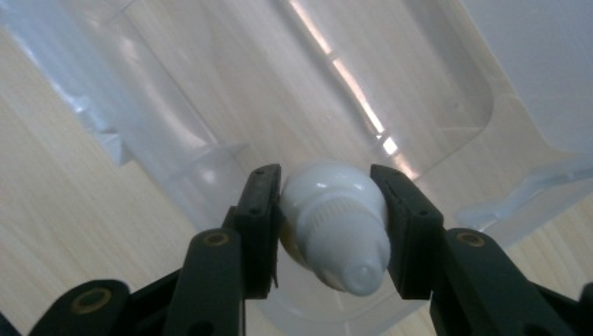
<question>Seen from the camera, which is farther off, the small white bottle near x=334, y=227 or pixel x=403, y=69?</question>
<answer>pixel x=403, y=69</answer>
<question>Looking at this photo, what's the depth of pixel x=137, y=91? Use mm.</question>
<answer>approximately 211 mm</answer>
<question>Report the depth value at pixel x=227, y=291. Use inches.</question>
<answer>approximately 2.1 in</answer>
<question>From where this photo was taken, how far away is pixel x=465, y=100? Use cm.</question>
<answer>approximately 21.5 cm</answer>
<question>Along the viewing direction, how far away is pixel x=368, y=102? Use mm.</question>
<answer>approximately 214 mm</answer>
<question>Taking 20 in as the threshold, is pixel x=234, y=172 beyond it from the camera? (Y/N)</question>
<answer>N</answer>
